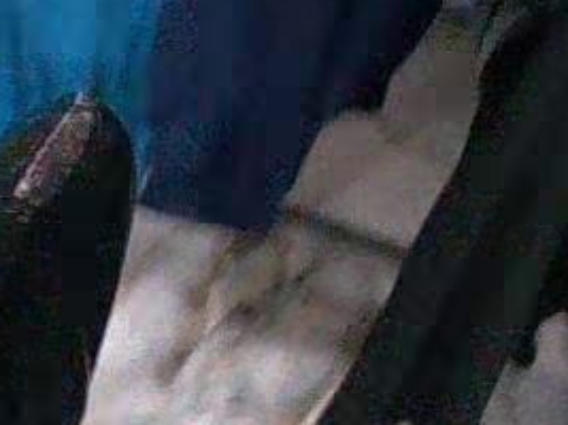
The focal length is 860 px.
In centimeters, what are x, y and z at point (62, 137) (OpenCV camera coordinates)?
(-2.1, -0.7, 8.4)

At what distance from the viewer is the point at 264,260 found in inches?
45.14

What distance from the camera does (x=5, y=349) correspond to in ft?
0.225

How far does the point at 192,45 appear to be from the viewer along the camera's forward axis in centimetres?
51.3

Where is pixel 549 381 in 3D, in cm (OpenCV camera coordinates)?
(34.4, 21.8, 112.7)

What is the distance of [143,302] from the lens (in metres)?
1.047

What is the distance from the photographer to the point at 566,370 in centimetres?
115.0

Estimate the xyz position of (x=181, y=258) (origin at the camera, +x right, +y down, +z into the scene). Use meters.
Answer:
(-0.128, 0.056, 1.114)

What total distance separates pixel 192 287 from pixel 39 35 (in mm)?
514

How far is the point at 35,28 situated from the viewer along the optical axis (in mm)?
616

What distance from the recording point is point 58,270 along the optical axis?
0.252 feet

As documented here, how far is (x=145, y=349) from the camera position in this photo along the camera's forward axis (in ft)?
3.280

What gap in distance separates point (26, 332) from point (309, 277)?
107.7 cm

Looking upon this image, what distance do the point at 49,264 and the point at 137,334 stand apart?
0.956 m

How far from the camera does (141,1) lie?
2.042 feet
